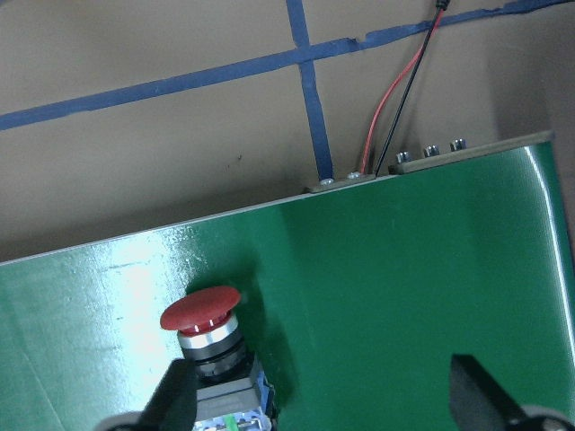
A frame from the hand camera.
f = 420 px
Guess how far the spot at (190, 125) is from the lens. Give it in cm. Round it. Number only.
28

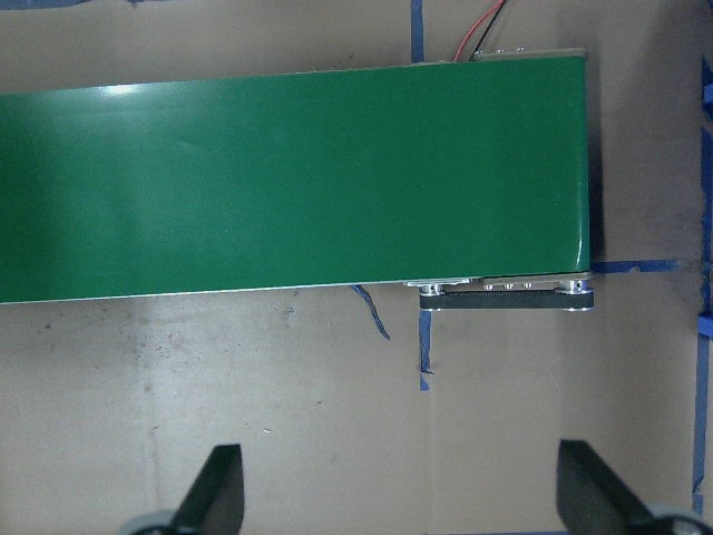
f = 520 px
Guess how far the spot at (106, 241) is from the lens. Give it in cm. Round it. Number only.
37

